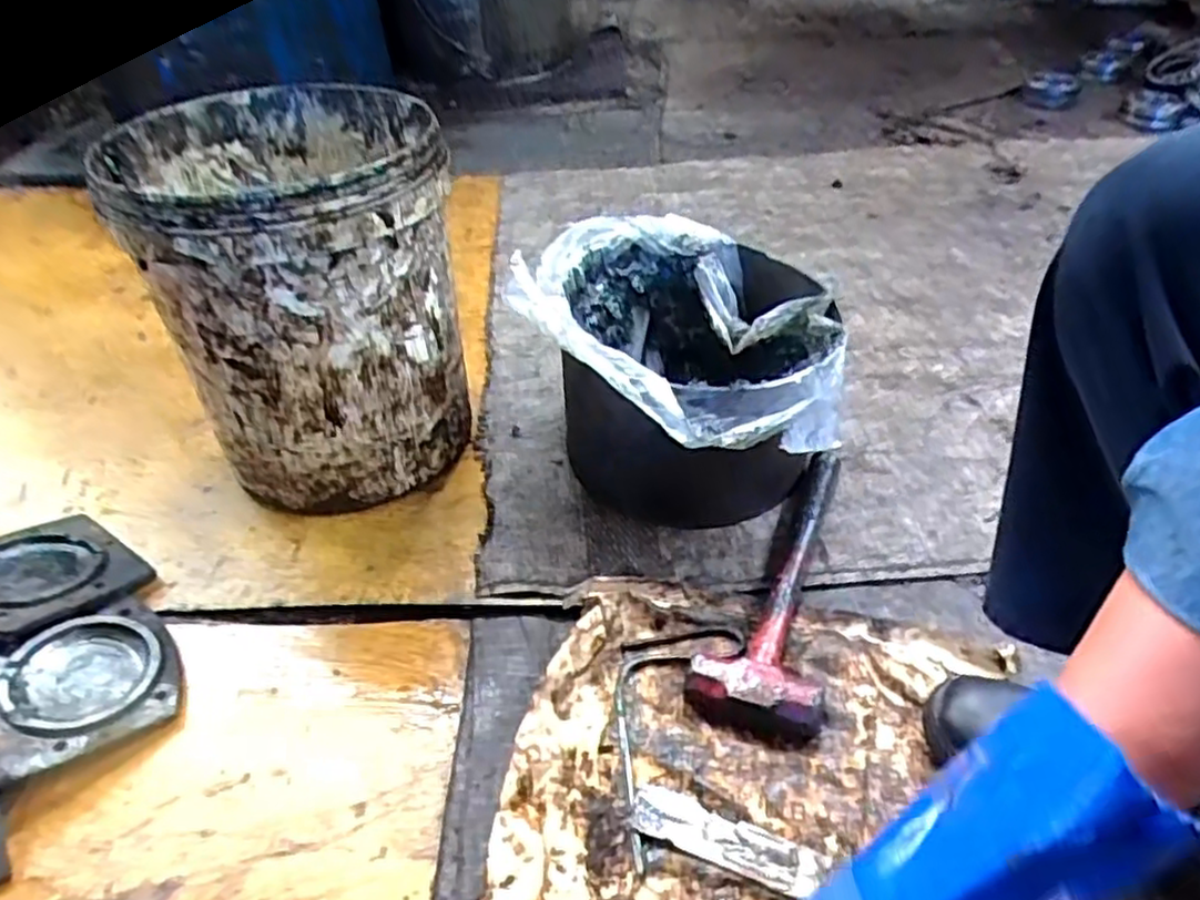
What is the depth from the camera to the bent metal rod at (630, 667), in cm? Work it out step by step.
Opposite edges: (738, 630), (634, 866)
Physical span parallel to the image plane: about 20.1 cm
Span in the image = sqrt((738 - 634)^2 + (866 - 630)^2) = 258 px
Focal length: about 790 px
Depth = focal length * physical span / span in the image = 790 * 20.1 / 258 = 61.5 cm
